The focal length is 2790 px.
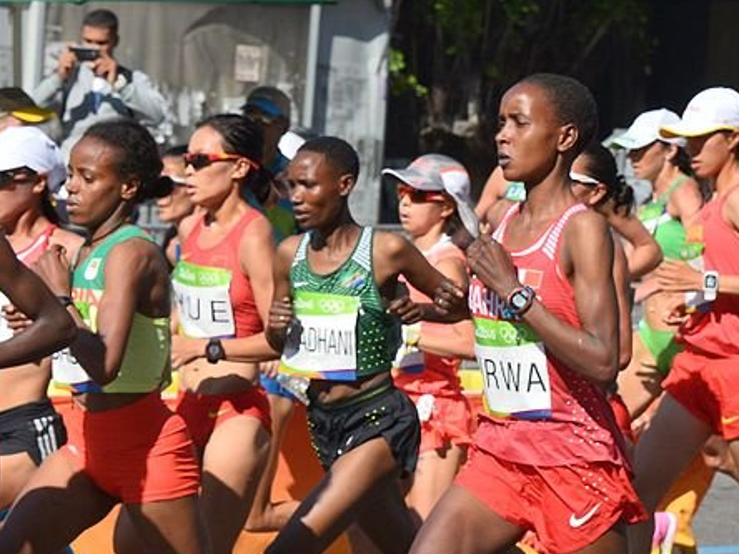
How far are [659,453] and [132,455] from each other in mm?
2522

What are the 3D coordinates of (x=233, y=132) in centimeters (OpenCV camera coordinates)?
(-42, -44, 857)

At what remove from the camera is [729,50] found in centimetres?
3782

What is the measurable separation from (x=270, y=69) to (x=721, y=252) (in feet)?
47.1

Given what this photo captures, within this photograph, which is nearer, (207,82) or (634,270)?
(634,270)

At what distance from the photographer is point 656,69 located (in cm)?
3866

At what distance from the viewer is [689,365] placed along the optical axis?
967 cm

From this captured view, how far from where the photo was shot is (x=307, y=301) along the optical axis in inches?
325

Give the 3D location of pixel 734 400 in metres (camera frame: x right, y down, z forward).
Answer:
(1.26, 0.43, 9.64)

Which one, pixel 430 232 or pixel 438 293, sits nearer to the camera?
pixel 438 293

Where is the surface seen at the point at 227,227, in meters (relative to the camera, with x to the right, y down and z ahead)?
(-0.45, -0.16, 8.80)

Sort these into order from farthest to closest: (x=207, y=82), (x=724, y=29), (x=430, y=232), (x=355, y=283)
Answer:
(x=724, y=29)
(x=207, y=82)
(x=430, y=232)
(x=355, y=283)

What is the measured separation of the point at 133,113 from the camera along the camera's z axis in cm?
1449

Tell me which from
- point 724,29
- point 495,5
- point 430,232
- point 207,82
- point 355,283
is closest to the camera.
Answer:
point 355,283

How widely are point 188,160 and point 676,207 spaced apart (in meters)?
2.63

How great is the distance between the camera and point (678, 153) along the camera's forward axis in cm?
1063

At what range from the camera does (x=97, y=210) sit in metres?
7.79

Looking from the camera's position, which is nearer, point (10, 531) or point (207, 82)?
point (10, 531)

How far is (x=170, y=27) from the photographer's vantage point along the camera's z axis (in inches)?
939

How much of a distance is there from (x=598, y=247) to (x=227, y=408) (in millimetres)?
2421

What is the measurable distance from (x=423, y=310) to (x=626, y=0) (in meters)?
22.6

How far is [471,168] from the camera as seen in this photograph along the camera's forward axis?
3185 centimetres

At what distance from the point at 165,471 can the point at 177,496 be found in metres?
0.08
